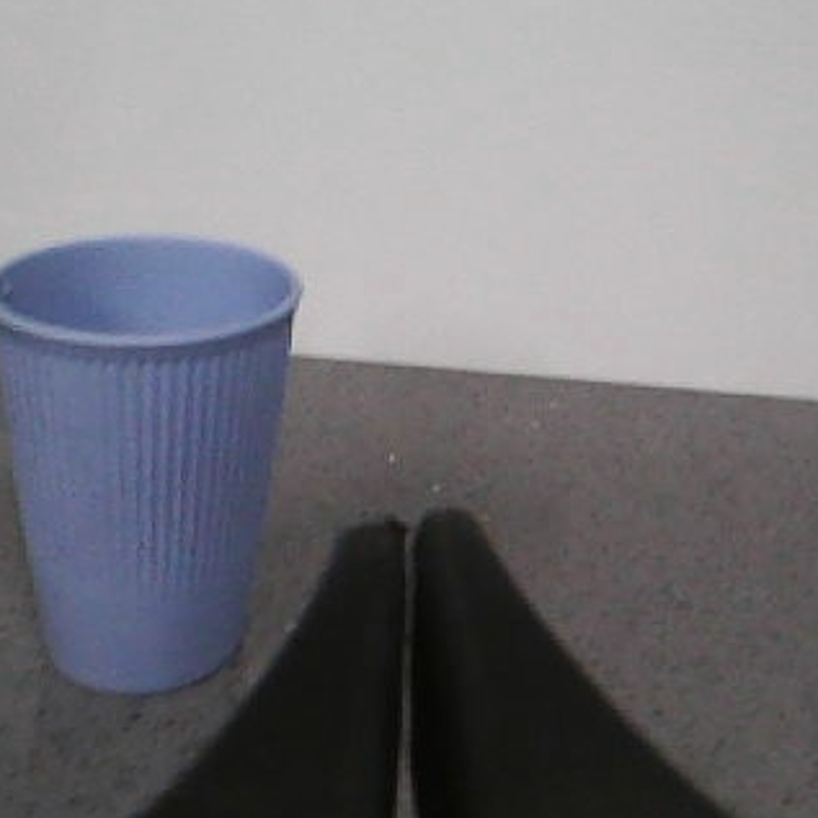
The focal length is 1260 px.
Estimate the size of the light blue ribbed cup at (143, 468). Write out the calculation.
Actual size ≈ 12.8 cm
Endpoints: (143, 236), (143, 690)
Size in the image = 690 - 236 = 454 px
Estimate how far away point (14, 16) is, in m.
0.549
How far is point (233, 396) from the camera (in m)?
0.316
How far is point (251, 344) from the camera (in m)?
0.315
